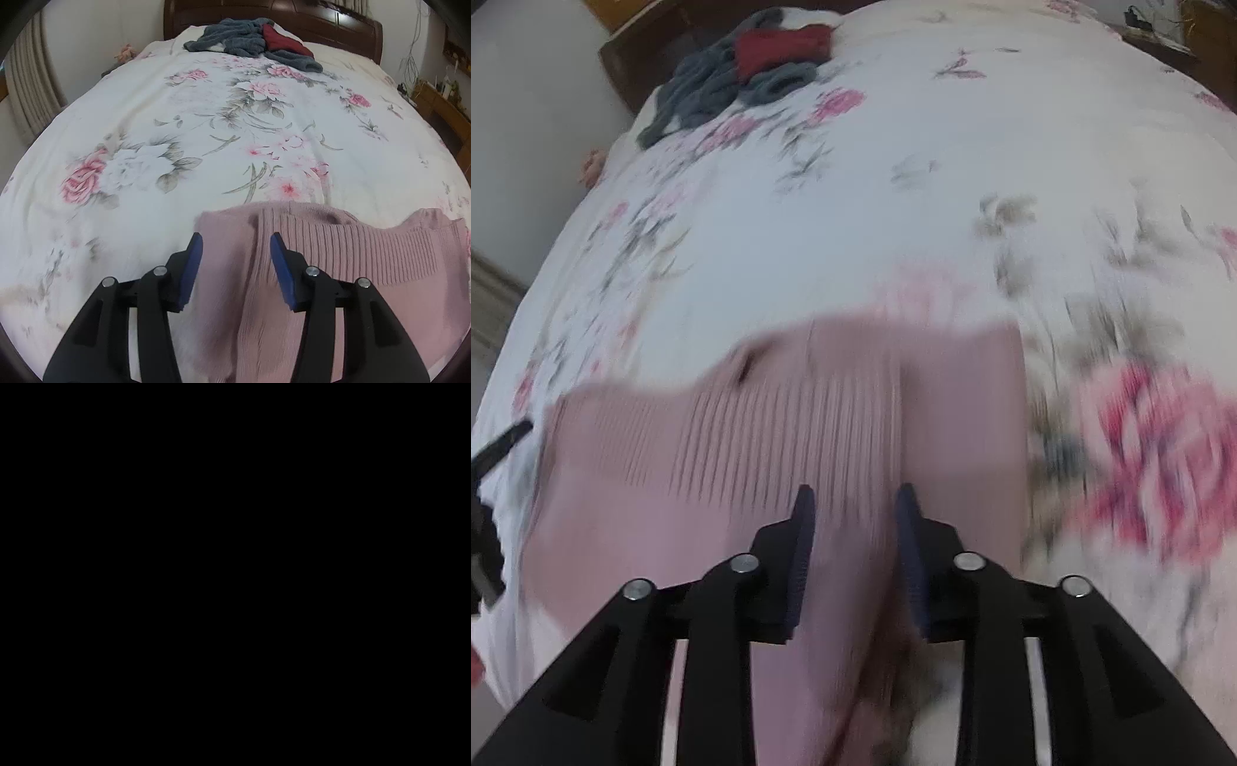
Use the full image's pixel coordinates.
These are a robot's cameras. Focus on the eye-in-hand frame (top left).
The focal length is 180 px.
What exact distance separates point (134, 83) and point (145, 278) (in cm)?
58.6

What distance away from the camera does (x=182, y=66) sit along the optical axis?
491 mm

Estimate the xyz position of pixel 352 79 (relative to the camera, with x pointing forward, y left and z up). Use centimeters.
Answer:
(54.9, -50.9, 50.0)

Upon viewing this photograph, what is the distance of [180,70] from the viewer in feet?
1.534

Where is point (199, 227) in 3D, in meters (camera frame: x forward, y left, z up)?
(0.168, 0.035, -0.032)

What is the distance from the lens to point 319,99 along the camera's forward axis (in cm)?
39.3

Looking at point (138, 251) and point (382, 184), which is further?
point (382, 184)

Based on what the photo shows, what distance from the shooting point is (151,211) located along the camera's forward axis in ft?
0.623

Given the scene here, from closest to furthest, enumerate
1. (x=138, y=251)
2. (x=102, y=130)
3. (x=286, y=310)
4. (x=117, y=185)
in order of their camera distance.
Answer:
(x=286, y=310) → (x=138, y=251) → (x=117, y=185) → (x=102, y=130)

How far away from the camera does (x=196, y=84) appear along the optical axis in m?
0.396

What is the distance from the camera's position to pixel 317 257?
0.529 ft

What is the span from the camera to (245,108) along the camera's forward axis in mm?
337

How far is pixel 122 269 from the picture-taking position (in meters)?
0.140

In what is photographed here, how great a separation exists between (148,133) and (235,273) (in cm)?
27.1

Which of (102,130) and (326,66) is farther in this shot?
(326,66)

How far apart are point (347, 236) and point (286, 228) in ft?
0.250

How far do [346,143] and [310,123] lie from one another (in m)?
0.083
